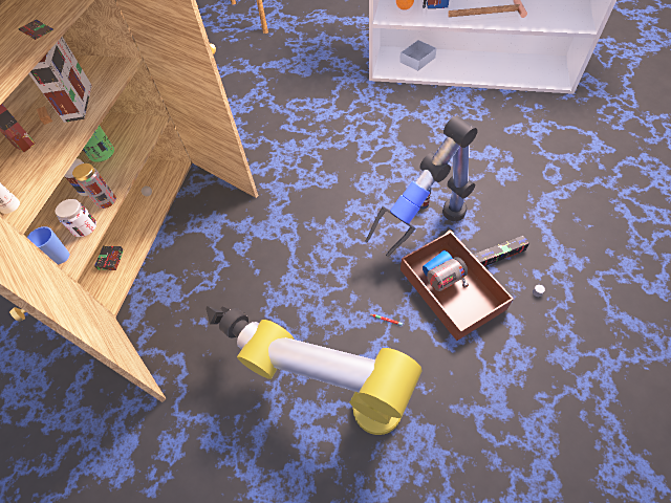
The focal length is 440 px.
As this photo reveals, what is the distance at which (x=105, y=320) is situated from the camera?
1293 mm

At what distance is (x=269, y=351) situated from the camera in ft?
3.670

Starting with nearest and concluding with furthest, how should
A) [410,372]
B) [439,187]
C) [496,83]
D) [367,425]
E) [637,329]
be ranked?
1. [410,372]
2. [367,425]
3. [637,329]
4. [439,187]
5. [496,83]

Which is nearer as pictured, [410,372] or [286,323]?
[410,372]

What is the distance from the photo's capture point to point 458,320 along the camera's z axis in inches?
54.64

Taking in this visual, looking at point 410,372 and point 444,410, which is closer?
point 410,372

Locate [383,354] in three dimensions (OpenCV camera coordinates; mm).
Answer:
(108, 234, 1004)

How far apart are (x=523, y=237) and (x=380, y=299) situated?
0.531m

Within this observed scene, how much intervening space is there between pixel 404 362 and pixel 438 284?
44.1cm

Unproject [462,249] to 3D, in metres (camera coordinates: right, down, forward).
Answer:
(0.422, -0.005, 1.466)

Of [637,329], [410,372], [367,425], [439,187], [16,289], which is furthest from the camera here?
[439,187]

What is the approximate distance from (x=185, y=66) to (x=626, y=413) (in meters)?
1.603

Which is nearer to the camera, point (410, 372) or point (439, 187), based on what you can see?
point (410, 372)

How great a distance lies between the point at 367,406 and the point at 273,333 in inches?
11.69

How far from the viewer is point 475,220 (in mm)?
1596

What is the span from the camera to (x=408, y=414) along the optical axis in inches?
49.06

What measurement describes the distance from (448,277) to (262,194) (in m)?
0.792

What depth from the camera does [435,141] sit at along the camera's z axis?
182.6cm

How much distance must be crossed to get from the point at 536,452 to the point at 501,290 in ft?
1.494

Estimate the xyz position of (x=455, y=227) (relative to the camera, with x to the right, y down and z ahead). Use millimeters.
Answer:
(430, -84, 1584)

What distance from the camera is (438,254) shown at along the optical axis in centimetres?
152.5

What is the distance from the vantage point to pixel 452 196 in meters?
1.531

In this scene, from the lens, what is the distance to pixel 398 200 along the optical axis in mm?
1363
